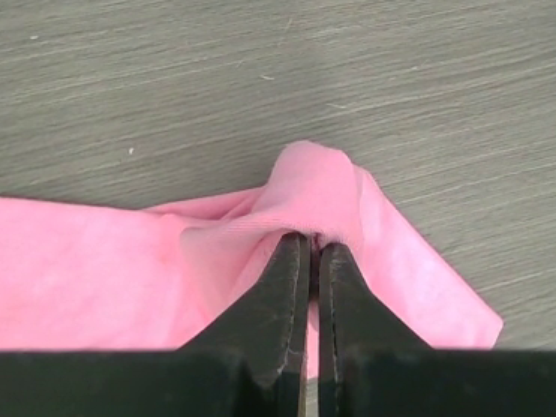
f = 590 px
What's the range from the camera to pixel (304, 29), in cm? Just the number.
37.7
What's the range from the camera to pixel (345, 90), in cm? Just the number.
37.6
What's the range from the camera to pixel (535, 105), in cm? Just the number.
38.5
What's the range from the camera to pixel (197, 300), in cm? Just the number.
34.1
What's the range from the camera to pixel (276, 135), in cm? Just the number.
37.2
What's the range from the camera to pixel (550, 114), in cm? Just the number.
38.6
